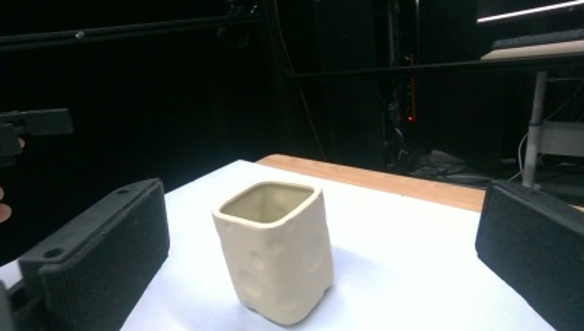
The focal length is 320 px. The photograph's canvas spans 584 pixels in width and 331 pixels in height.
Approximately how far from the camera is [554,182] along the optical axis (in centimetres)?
168.2

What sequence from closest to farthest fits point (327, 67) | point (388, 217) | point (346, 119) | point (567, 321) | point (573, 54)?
1. point (567, 321)
2. point (388, 217)
3. point (573, 54)
4. point (327, 67)
5. point (346, 119)

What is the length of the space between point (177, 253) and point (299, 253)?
231 mm

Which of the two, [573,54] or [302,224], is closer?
[302,224]

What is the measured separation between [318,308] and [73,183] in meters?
1.145

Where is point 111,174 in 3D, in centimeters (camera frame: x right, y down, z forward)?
(-69.3, 3.6, 119.1)

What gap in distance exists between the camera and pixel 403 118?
2.142m

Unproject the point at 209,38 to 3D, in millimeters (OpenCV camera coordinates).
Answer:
(-366, -567, 1403)

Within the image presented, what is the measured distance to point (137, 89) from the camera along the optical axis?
47.93 inches

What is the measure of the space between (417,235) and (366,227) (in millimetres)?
63

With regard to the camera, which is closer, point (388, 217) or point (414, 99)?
point (388, 217)

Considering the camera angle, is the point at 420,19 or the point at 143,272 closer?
the point at 143,272

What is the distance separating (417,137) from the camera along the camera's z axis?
7.255 ft

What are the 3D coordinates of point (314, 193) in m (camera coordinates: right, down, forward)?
(0.020, 0.025, 0.277)

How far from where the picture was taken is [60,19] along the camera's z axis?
102.3 cm

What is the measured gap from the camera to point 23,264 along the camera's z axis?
55 millimetres

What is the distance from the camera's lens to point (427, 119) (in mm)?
2148

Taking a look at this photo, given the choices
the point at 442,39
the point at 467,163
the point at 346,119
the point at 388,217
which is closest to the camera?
the point at 388,217

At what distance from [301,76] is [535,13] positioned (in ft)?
3.215

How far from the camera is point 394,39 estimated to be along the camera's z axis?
6.658ft

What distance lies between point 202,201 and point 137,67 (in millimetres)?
891

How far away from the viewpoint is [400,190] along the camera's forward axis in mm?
518

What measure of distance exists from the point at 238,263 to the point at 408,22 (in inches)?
83.27
